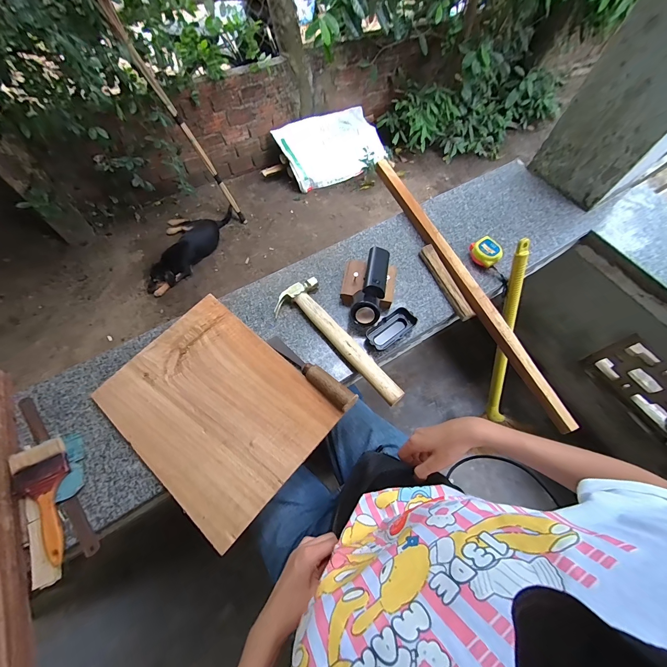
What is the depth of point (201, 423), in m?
0.545
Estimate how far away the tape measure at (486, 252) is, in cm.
71.2
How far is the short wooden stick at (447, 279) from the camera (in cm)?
68.2
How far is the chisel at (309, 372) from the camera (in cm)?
57.0
